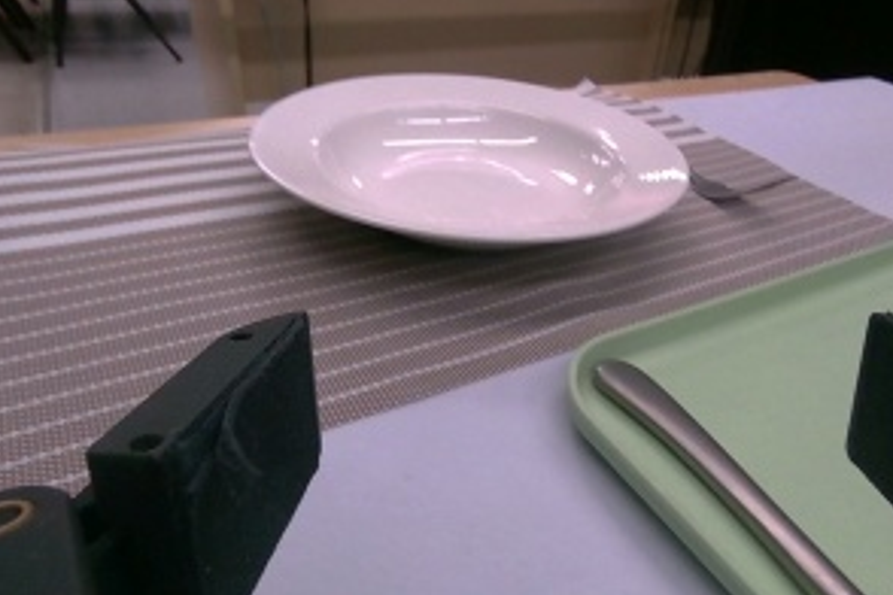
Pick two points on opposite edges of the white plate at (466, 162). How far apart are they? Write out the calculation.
True size ≈ 20.0 cm
Edges: (256, 160), (684, 160)
Apparent size = 684 - 256 = 428 px
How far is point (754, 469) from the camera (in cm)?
20.7
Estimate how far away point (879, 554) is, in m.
0.184
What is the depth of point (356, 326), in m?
0.249
